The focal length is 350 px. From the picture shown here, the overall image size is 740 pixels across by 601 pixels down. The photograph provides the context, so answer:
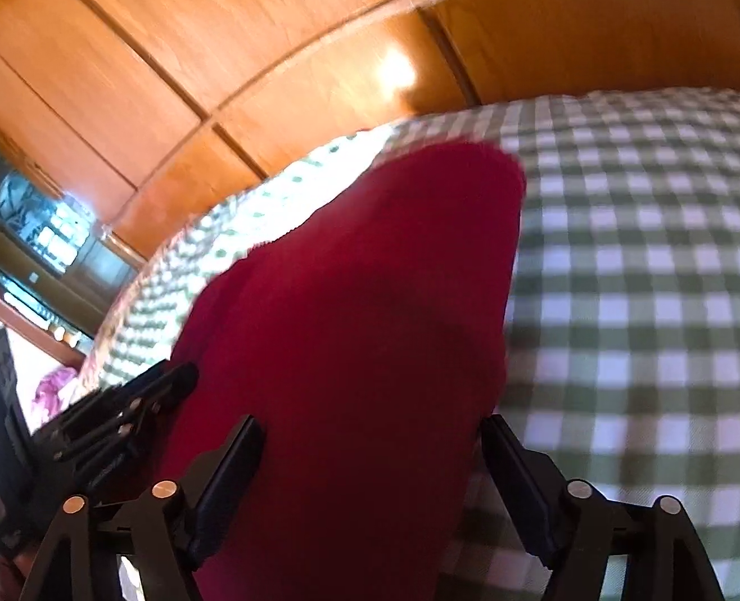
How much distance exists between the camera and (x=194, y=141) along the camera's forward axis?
1.738 ft

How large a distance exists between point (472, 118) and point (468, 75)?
0.216ft

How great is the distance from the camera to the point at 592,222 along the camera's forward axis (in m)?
0.173

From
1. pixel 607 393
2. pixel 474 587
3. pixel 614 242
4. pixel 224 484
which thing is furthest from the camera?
pixel 614 242

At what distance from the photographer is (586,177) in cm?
19.5

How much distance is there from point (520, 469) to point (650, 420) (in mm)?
86

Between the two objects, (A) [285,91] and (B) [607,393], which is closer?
(B) [607,393]

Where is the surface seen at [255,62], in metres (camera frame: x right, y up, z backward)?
(-0.155, 0.328, -0.373)

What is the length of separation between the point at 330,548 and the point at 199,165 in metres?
0.689

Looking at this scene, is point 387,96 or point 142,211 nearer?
point 387,96

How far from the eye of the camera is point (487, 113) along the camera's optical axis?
1.033 feet

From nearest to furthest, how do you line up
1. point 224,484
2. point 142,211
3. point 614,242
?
point 224,484, point 614,242, point 142,211

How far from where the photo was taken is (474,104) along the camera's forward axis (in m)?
0.360

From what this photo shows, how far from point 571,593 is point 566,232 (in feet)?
0.619

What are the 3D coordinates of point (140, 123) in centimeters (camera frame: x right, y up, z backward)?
(-43.9, 35.1, -49.9)

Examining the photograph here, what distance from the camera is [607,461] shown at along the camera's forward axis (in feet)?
0.361

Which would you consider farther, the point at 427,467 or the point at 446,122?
the point at 446,122

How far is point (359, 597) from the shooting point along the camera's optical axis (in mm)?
77

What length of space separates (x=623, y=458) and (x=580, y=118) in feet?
0.882

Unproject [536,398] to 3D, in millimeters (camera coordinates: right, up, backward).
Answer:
(77, -45, -144)

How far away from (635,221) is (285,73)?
0.438 meters

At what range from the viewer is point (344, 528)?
0.087 metres

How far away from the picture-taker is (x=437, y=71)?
0.338m
